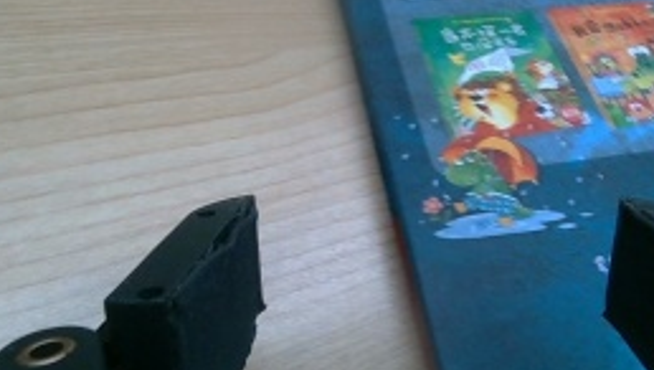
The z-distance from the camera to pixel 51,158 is 13.7 cm.
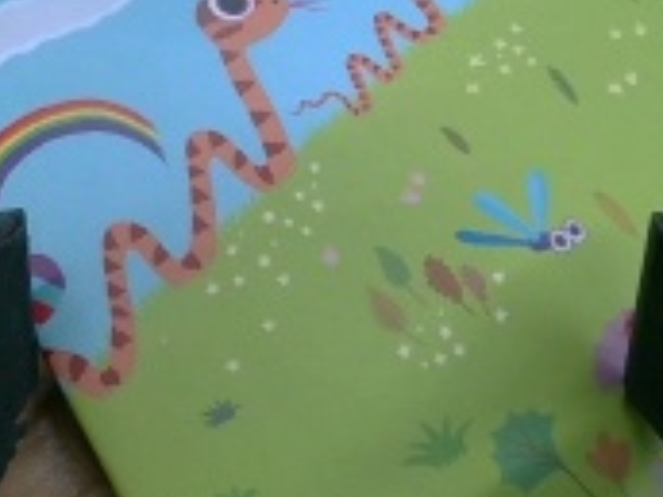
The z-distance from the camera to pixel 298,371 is 9.2 cm.
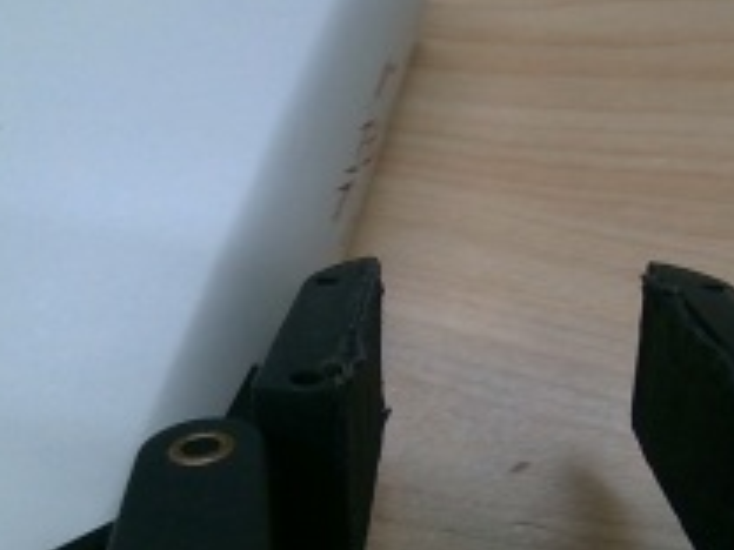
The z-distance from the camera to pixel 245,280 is 9.7 cm.
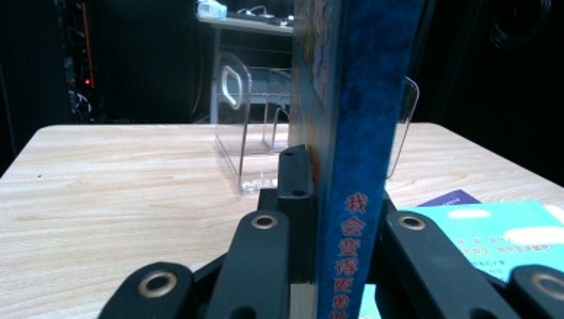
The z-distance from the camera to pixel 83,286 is 25.0 cm.
